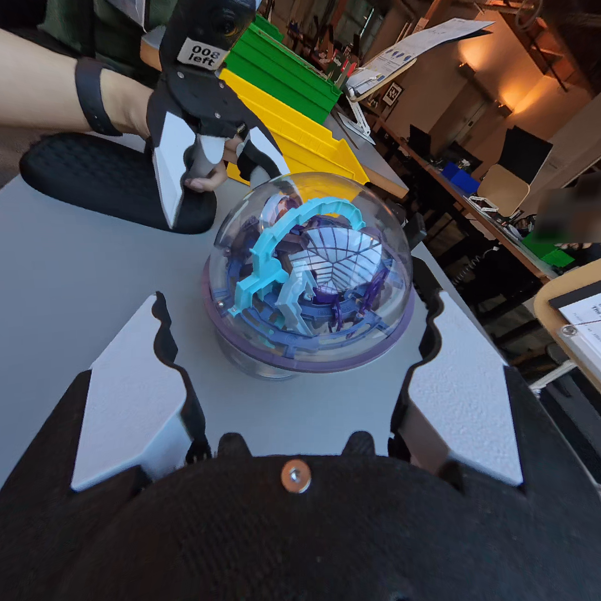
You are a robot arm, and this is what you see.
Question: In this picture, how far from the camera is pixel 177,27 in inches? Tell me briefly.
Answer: Pixel 177,27 appears at a camera distance of 8.0 inches.

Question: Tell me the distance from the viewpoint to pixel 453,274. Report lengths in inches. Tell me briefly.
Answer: The picture puts pixel 453,274 at a depth of 102.2 inches.

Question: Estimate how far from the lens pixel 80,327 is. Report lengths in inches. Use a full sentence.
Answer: From the viewpoint of this photo, pixel 80,327 is 7.5 inches away.

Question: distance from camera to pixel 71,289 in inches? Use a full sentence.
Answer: Seen from the camera, pixel 71,289 lies at a depth of 8.1 inches.

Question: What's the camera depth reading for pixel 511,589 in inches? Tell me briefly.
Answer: Pixel 511,589 lies at roughly 1.5 inches from the camera.

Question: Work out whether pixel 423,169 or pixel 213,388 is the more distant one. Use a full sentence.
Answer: Of the pair pixel 423,169 and pixel 213,388, the one farther out is pixel 423,169.

